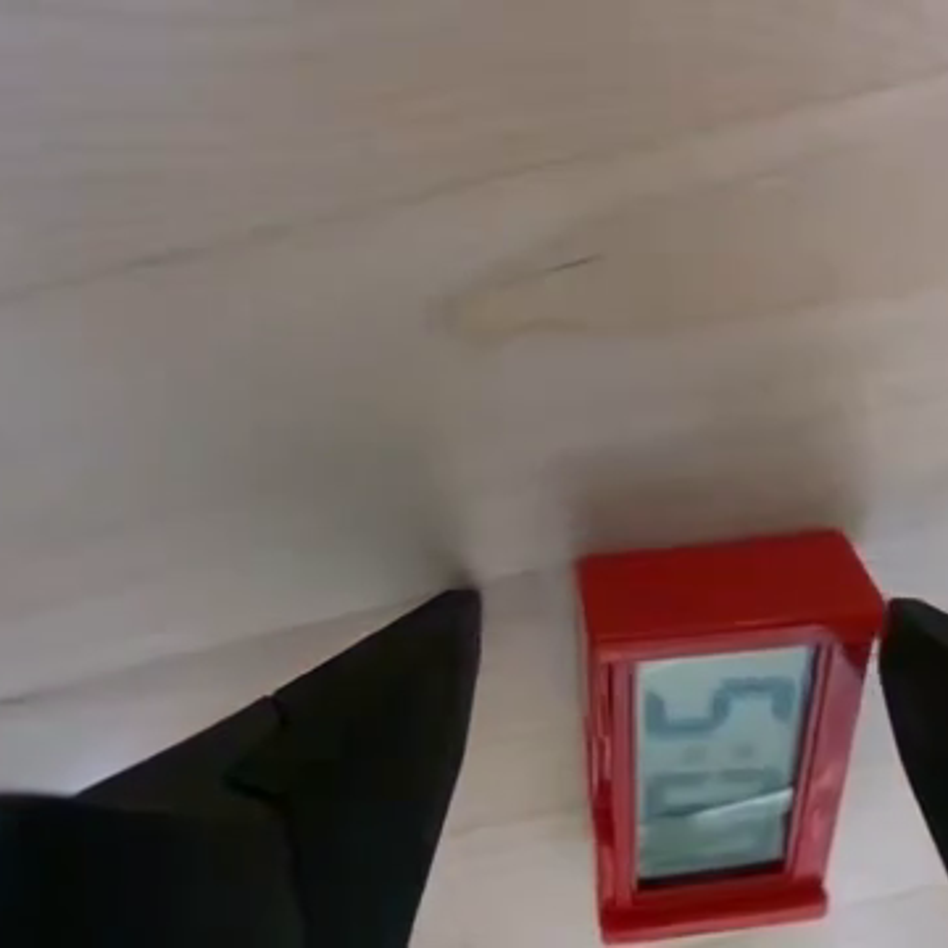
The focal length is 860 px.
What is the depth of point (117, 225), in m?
0.08
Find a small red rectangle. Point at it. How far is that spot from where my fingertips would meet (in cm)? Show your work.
Where the fingertips would meet: at (674, 631), depth ≈ 11.0 cm
Small red rectangle: at (728, 738), depth ≈ 10.8 cm
Ahead = object depth - fingertip depth = 10.8 - 11.0 = -0.2 cm
Right of the fingertips ≈ 0.7 cm
Down from the fingertips ≈ 1.3 cm
Straight-line distance = √(ahead² + right² + down²) = √((-0.2)² + 0.7² + 1.3²) = 1.5 cm
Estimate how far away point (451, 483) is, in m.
0.10
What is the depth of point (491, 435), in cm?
9.5
